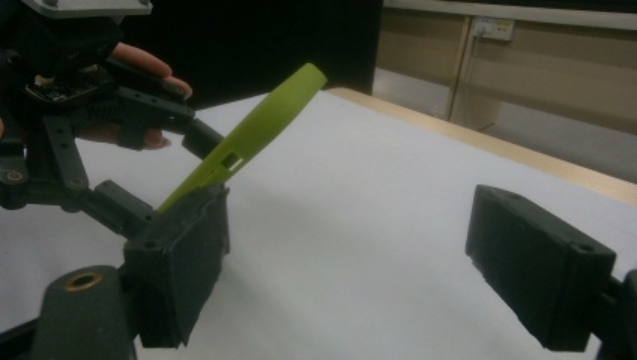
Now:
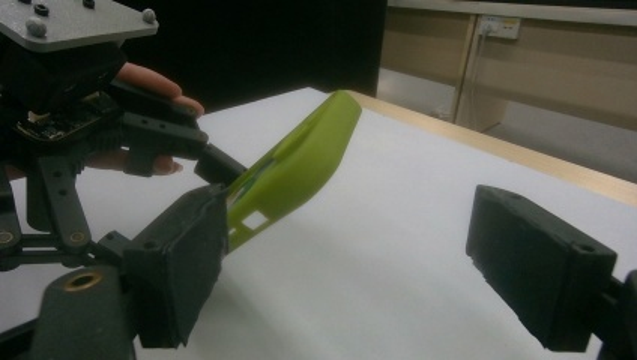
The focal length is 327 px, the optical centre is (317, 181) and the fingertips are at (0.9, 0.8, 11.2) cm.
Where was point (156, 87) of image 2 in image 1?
[149, 67]
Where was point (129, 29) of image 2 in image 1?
[127, 7]
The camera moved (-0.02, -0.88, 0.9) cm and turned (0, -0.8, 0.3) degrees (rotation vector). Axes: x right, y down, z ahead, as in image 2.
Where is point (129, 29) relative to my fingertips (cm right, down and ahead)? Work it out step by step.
Match in image 1: (127, 7)
Lens distortion: small, but the parallax is too slight for a reliable depth
Depth by eye ≈ 13.9 cm
Right of the camera ≈ -8.1 cm
Down from the camera ≈ -6.6 cm
From the fingertips = (right, down, depth) − fingertips = (-8.1, -6.6, 13.9) − (0.9, 0.8, 11.2) = (-9.0, -7.4, 2.7) cm
Would the fingertips close on that exact spot? no
